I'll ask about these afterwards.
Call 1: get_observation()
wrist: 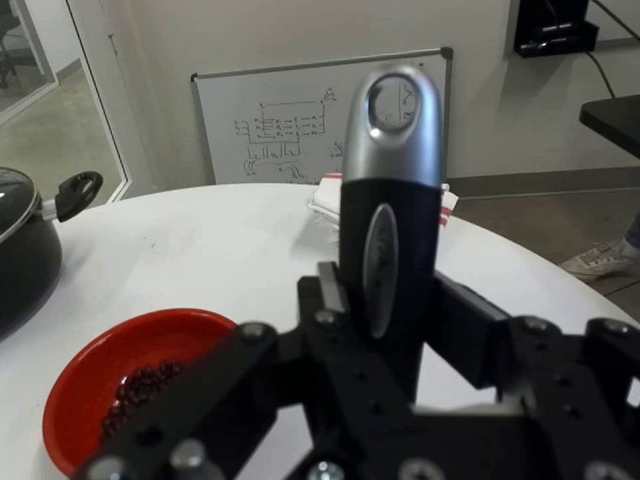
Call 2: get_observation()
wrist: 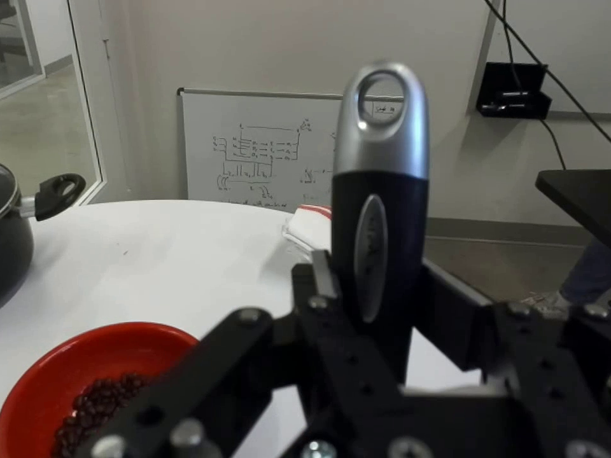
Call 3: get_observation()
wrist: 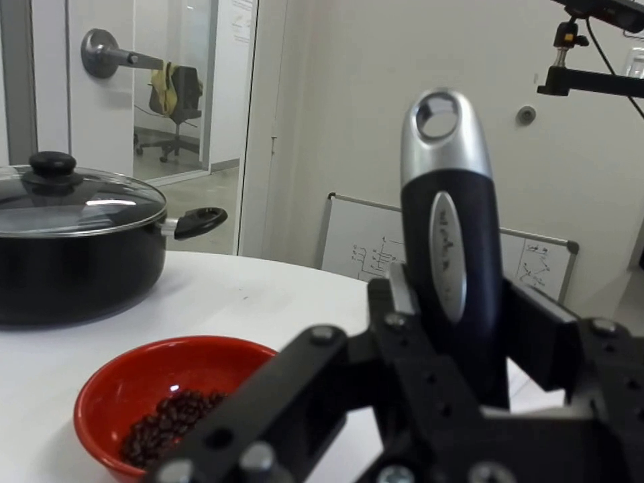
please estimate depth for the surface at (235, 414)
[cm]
9.4 centimeters

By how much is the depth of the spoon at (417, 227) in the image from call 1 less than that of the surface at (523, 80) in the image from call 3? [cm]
148.8 centimeters

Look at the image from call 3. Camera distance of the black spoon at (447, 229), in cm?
14.2 centimeters

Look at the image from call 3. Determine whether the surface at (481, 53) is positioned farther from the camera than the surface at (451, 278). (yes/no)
yes

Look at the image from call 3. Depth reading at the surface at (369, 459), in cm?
39.9 centimeters

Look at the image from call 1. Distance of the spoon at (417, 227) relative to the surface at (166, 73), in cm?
191.6 centimeters

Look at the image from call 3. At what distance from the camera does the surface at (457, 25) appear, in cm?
167.4 centimeters

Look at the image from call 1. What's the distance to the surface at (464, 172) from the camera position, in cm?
206.0 centimeters

